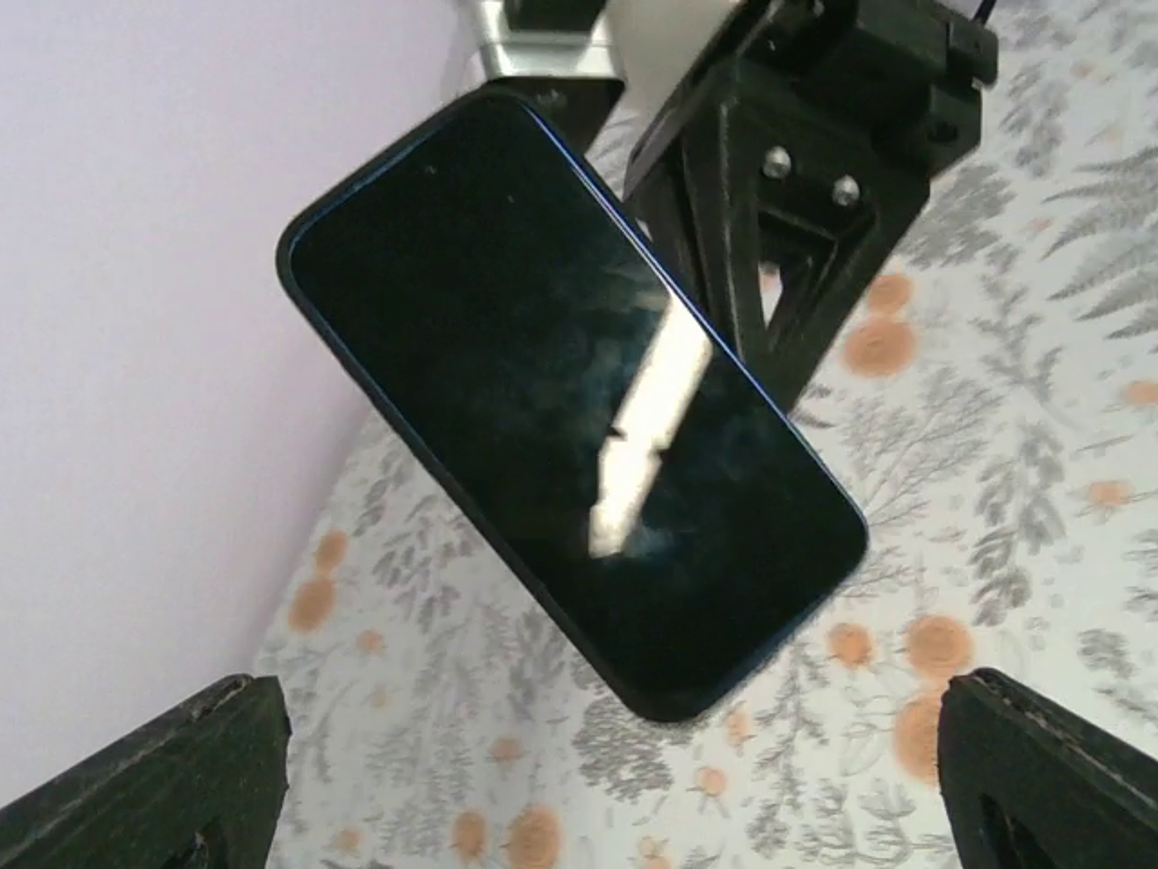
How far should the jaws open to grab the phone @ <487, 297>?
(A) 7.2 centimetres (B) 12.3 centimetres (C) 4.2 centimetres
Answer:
A
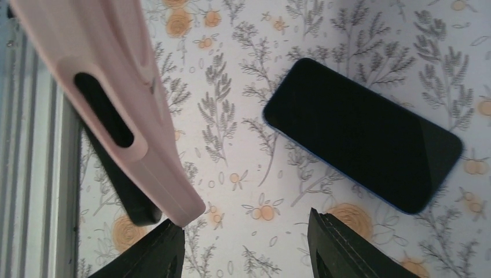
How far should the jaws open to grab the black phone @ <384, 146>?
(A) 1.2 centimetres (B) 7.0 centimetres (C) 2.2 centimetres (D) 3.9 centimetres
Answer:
B
